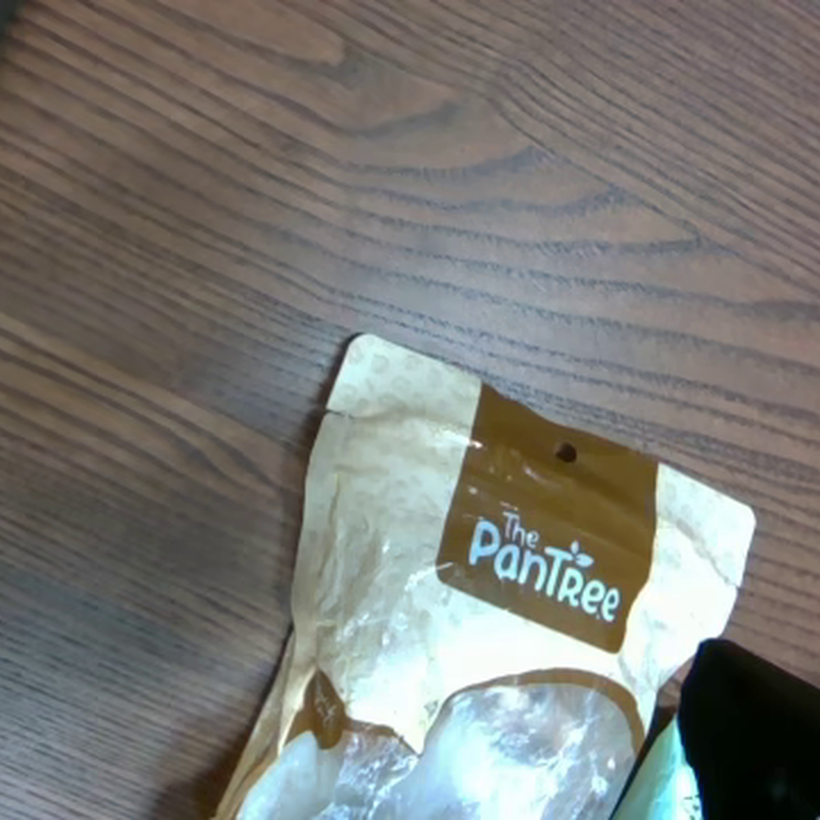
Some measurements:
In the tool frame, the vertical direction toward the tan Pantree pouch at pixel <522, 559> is down.
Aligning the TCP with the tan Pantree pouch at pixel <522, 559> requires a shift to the right.
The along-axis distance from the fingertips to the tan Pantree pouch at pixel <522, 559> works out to 0.103 metres.
